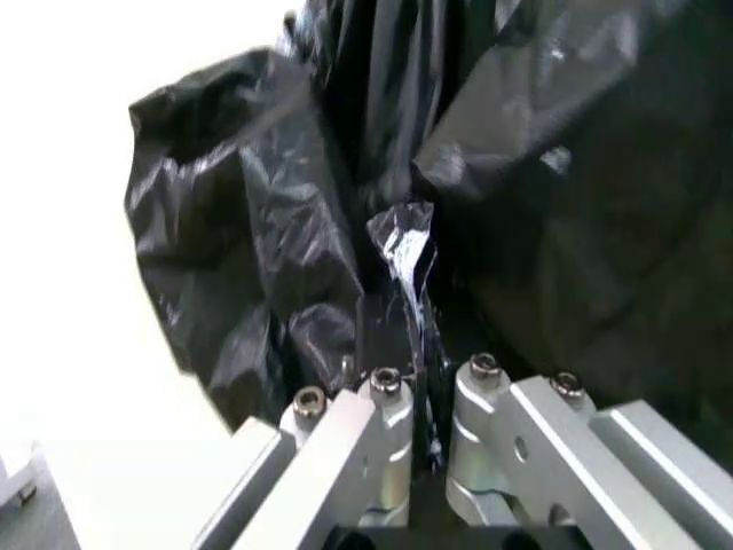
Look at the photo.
Query: Quick one: depth of the spot at pixel 49,67?
Result: 28.7 cm
Query: how far apart the spot at pixel 49,67 and the spot at pixel 144,411
Result: 24.3 cm
Query: Could you check if the spot at pixel 87,186 is closer to the camera than 73 cm?
Result: yes
